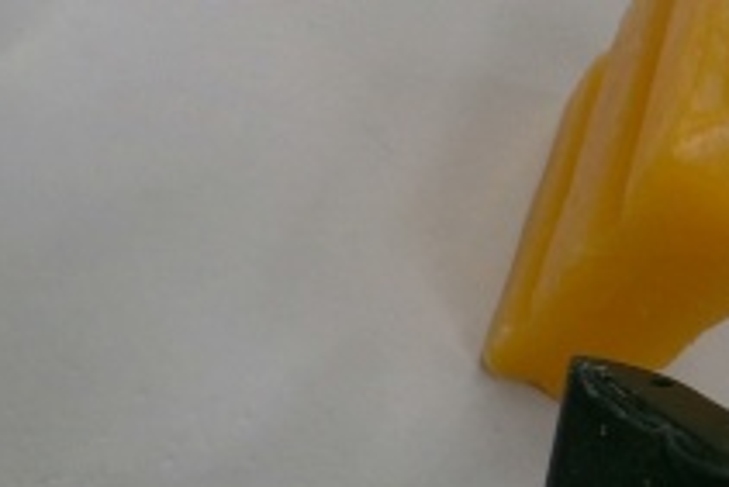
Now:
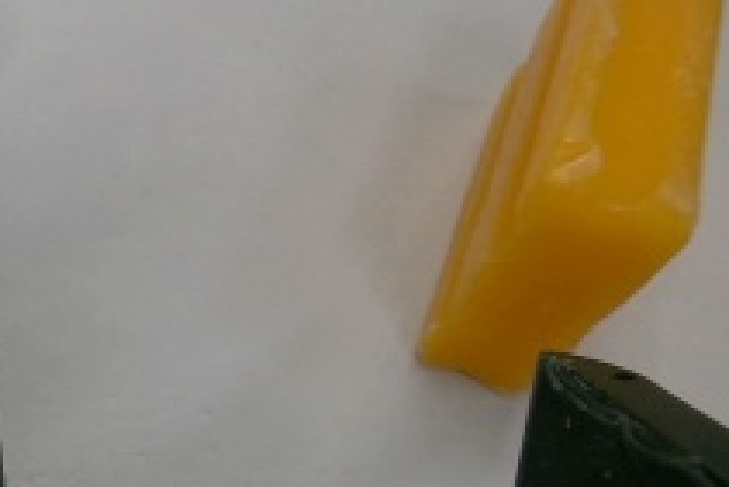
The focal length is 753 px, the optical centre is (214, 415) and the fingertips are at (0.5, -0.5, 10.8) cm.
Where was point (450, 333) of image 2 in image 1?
[525, 338]
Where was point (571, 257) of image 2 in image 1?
[691, 248]
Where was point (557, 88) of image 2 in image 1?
[673, 58]
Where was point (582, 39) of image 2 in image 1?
[703, 3]
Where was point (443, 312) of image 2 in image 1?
[520, 314]
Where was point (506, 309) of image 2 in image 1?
[597, 310]
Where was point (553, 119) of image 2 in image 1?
[673, 89]
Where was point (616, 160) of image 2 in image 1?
out of view
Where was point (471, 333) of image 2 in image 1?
[549, 338]
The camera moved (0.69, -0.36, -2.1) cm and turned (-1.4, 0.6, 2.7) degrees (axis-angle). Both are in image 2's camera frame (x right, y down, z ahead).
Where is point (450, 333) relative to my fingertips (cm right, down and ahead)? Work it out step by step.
Same point in image 1: (525, 338)
Lens distortion: small
Without the rotation = (525, 338) rotated by (1.4, -0.6, -2.7) degrees = (512, 305)
Disparity in x = 512 - 450 = 62 px
Pixels from centre = 512 - 214 = 298 px
Depth = (focal length · move right - pixels from centre · move ahead) / disparity = (753 · 0.69 - 298 · (-2.1)) / 62 = (519.57 - (-625.8)) / 62 = 1145.37 / 62 = 18.5 cm
Right of the camera = (x - centre x) · depth / focal length = (450 - 214) · 18.5 / 753 = 5.8 cm
Down from the camera = (y - centre y) · depth / focal length = (333 - 415) · 18.5 / 753 = -2.0 cm
Offset = (right, down, depth) - fingertips = (5.8, -2.0, 18.5) - (0.5, -0.5, 10.8) = (5.3, -1.5, 7.7) cm
Between the fingers? no
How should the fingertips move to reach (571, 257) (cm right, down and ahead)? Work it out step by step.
Same point in image 1: (691, 248)
Lens distortion: small
Without the rotation = (691, 248) rotated by (1.4, -0.6, -2.7) degrees = (674, 208)
Disparity in x = 674 - 571 = 103 px
Pixels from centre = 674 - 214 = 460 px
Depth = (focal length · move right - pixels from centre · move ahead) / disparity = (753 · 0.69 - 460 · (-2.1)) / 103 = (519.57 - (-966)) / 103 = 1485.57 / 103 = 14.4 cm
Right of the camera = (x - centre x) · depth / focal length = (571 - 214) · 14.4 / 753 = 6.8 cm
Down from the camera = (y - centre y) · depth / focal length = (257 - 415) · 14.4 / 753 = -3.0 cm
Offset = (right, down, depth) - fingertips = (6.8, -3.0, 14.4) - (0.5, -0.5, 10.8) = (6.3, -2.5, 3.6) cm
Between the fingers? no
